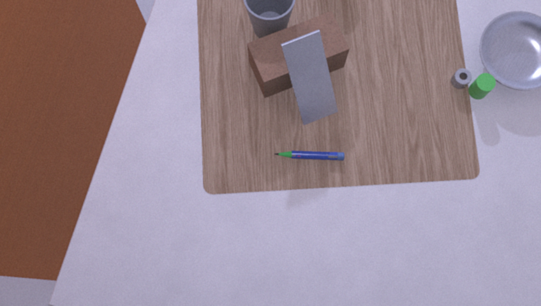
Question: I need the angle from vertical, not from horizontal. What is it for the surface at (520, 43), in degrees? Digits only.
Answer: 90

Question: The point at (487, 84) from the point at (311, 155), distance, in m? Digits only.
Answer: 0.281

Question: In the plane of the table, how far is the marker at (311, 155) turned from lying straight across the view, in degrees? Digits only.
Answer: 2

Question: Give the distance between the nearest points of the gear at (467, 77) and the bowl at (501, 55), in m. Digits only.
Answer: 0.021

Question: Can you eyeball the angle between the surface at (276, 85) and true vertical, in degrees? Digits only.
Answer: 0

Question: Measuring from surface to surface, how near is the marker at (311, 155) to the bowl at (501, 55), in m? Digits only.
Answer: 0.249

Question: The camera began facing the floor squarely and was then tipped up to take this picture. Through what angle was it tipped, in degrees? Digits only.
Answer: 13

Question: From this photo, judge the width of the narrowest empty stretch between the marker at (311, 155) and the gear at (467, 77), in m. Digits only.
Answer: 0.203

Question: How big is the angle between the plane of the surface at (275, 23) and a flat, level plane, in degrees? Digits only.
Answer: 84

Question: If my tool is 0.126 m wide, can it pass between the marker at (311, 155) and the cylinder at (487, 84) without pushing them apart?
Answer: Yes

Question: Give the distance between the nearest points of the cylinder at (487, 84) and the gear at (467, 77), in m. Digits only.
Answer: 0.004

